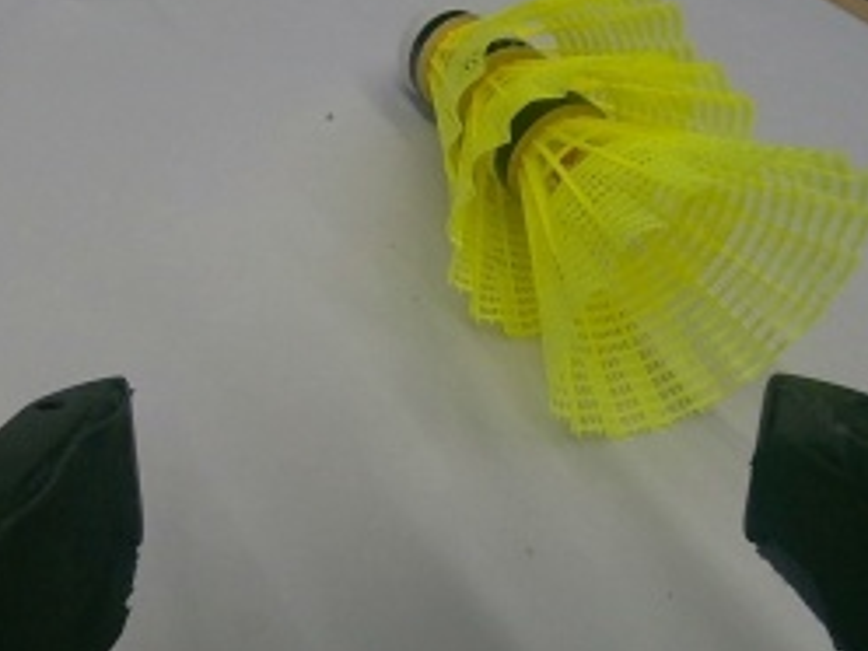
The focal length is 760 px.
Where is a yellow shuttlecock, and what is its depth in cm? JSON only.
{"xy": [677, 246], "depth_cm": 16.3}
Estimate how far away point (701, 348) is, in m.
0.16
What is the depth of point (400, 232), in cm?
18.4
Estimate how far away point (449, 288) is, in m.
0.17
